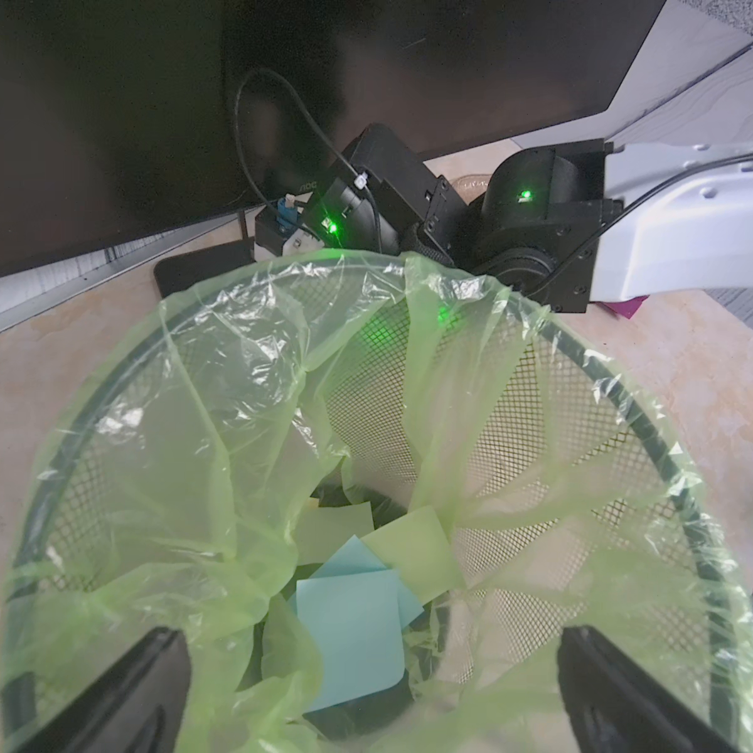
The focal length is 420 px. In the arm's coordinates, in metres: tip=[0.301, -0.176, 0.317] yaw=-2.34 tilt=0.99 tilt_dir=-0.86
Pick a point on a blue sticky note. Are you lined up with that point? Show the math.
Blue sticky note: pixel (347, 613)
Going straight down, the gripper lands at: (305, 640)
Error right in the image ~ 0.024 m
Error up in the image ~ 0.014 m
Image right, in the arm's axes = (cos(yaw), sin(yaw)) = (cos(-2.34), sin(-2.34)) = (-0.696, -0.718)
Image up, in the arm's axes = (-sin(yaw), cos(yaw)) = (0.718, -0.696)
Move = error right * image right + error up * image up = 0.024 * (-0.696, -0.718) + 0.014 * (0.718, -0.696) = (-0.007, -0.027) m
Goal = tip + move = (0.301, -0.176) + (-0.007, -0.027) = (0.294, -0.203) m
Length of the move = sqrt((-0.007)**2 + (-0.027)**2) = 0.028 m
Lined up (within 0.02 m)? 0.028 >= 0.02, so no
